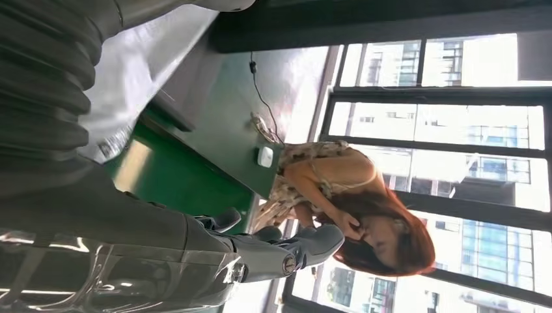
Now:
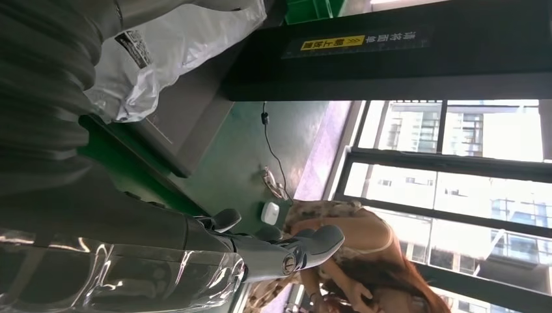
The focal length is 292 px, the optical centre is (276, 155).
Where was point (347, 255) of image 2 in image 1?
[336, 190]
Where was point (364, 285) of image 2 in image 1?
[351, 215]
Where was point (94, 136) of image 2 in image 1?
hidden
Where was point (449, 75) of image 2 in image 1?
[424, 18]
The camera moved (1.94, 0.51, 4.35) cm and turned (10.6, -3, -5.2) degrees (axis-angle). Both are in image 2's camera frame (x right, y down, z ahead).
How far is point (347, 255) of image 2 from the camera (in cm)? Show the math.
Same point in image 1: (336, 190)
Lens distortion: small
Corrected for the turn = (336, 190) rotated by (-10.6, 3, 5.2) degrees = (349, 254)
Parallax in x = 349 - 347 = 2 px, too small to triangulate
Depth ~ 95.8 cm
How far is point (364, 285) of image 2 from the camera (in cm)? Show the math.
Same point in image 1: (351, 215)
Lens distortion: small
Corrected for the turn = (351, 215) rotated by (-10.6, 3, 5.2) degrees = (364, 284)
Parallax in y = 284 - 285 = -1 px, too small to triangulate
Depth ~ 90.8 cm
